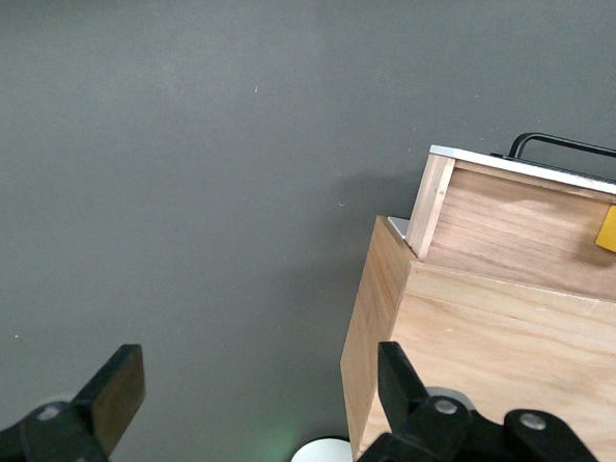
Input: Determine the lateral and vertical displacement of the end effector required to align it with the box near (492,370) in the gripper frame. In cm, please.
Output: right by 22, then down by 12
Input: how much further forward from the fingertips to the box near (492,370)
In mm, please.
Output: 245
